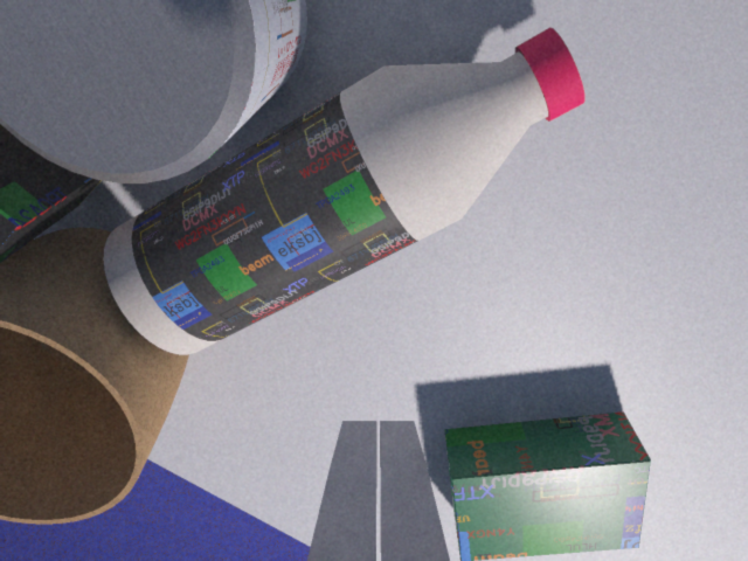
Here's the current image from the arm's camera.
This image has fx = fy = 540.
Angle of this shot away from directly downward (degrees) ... 29°
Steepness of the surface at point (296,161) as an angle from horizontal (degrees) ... 45°
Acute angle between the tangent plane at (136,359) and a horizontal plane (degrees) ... 89°
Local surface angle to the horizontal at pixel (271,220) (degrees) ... 20°
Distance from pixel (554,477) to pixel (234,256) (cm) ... 21.0 cm
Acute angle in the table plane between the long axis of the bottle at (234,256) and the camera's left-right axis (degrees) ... 30°
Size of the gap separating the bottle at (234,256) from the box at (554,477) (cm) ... 13.5 cm
